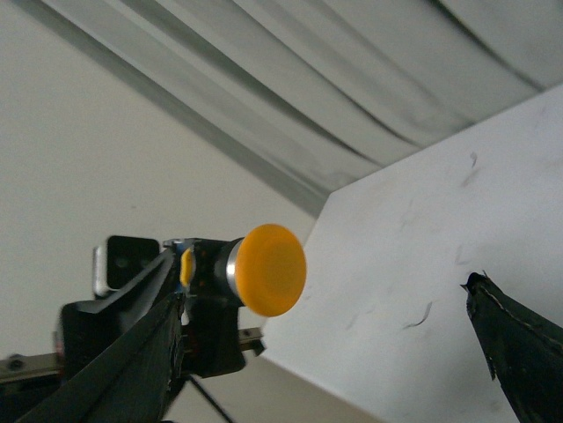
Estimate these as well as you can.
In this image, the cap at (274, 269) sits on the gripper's left.
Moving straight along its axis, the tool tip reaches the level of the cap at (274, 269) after 0.036 m.
